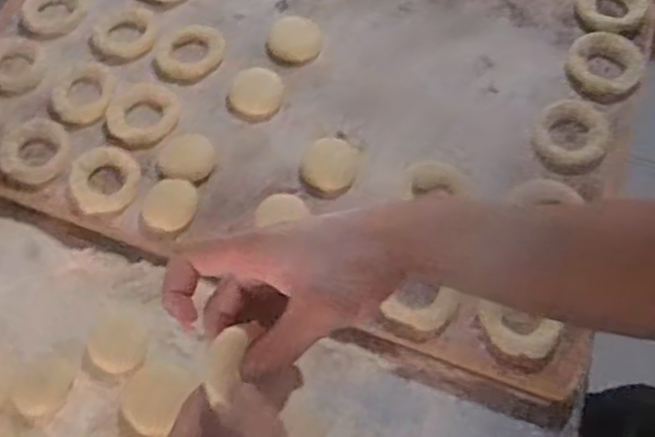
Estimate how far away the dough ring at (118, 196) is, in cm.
65.4
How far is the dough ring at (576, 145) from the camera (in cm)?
65.2
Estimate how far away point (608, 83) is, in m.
0.674
